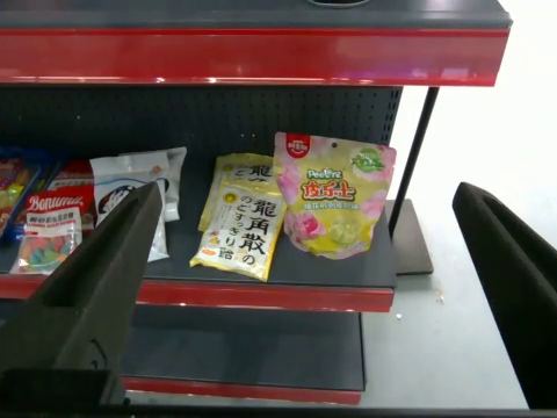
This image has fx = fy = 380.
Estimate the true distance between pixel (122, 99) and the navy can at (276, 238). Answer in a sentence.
I can't spot any navy can.
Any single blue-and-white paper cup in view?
no
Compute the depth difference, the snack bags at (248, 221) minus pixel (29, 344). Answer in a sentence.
Behind pixel (29, 344), at a greater camera distance, sits the snack bags at (248, 221), by 598 mm.
